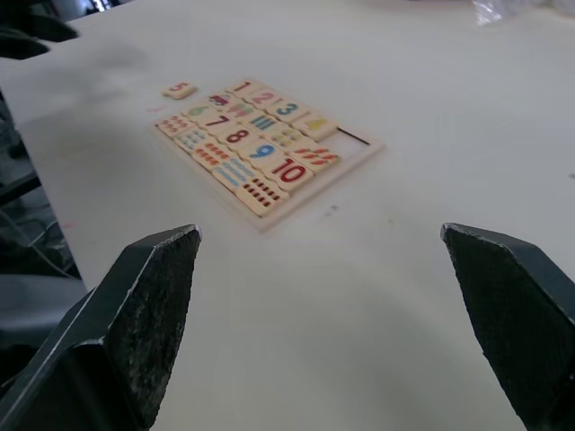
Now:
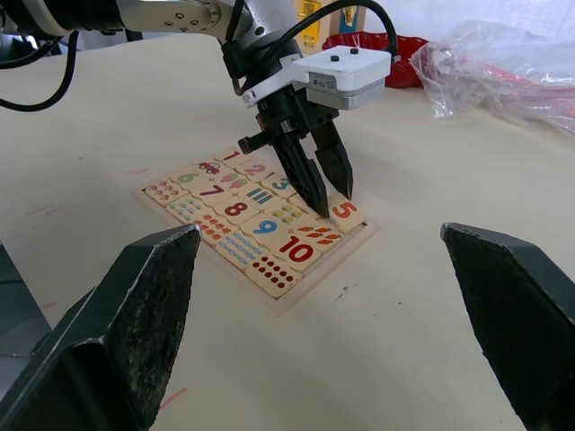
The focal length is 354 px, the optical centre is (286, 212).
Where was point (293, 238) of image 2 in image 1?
[288, 160]
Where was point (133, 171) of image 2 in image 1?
[150, 109]
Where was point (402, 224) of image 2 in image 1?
[410, 141]
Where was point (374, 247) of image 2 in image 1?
[373, 166]
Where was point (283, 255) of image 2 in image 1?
[274, 176]
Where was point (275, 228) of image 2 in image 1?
[272, 152]
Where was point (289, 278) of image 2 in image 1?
[276, 198]
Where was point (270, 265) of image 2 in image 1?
[260, 186]
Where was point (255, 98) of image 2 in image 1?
moved
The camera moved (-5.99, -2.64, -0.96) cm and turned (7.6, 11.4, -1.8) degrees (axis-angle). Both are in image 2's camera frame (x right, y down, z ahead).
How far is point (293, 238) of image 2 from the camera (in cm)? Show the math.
In image 1: (288, 160)
Lens distortion: small
Without the rotation = (288, 160) rotated by (-7.6, -11.4, 1.8) degrees = (218, 206)
Disparity in x = 218 - 293 = -75 px
Pixels from centre = 218 - 286 = -68 px
Depth = (focal length * move right - pixels from centre * move ahead) / disparity = (354 * (-5.99) - (-68) * (-0.96)) / (-75) = (-2120.46 - 65.28) / (-75) = -2185.74 / (-75) = 29.1 cm
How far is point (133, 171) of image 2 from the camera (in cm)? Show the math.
In image 1: (150, 109)
Lens distortion: small
Without the rotation = (150, 109) rotated by (-7.6, -11.4, 1.8) degrees = (70, 145)
Disparity in x = 70 - 133 = -63 px
Pixels from centre = 70 - 286 = -216 px
Depth = (focal length * move right - pixels from centre * move ahead) / disparity = (354 * (-5.99) - (-216) * (-0.96)) / (-63) = (-2120.46 - 207.36) / (-63) = -2327.82 / (-63) = 36.9 cm
